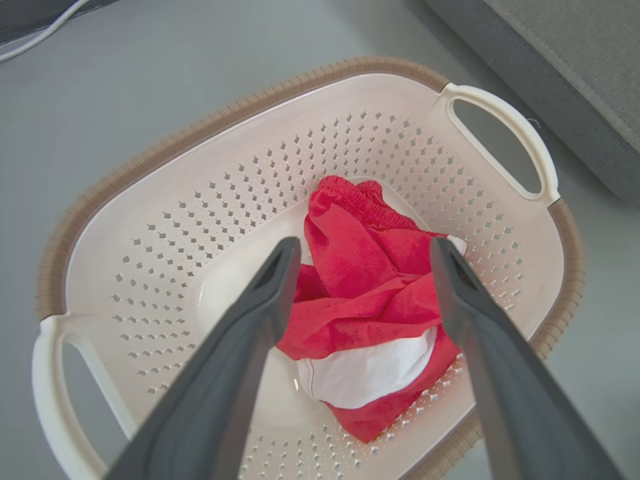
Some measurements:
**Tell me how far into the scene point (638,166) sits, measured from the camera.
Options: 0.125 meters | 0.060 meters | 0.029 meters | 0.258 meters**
0.258 meters

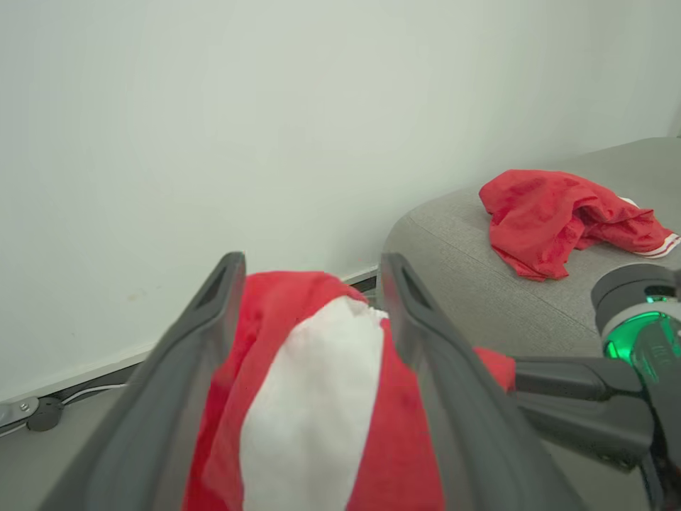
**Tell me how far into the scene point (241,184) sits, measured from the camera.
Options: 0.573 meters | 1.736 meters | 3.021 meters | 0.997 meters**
0.573 meters

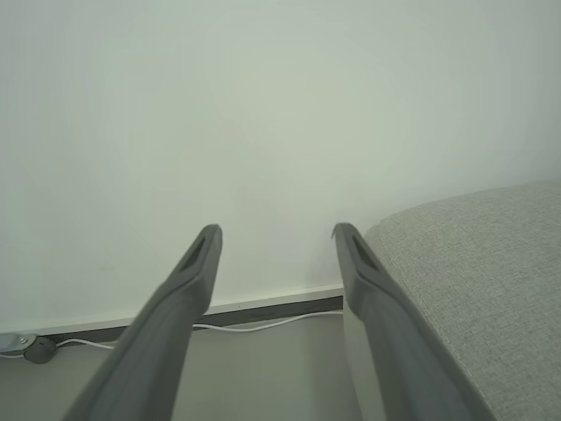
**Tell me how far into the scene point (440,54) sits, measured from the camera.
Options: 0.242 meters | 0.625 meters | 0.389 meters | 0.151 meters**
0.389 meters

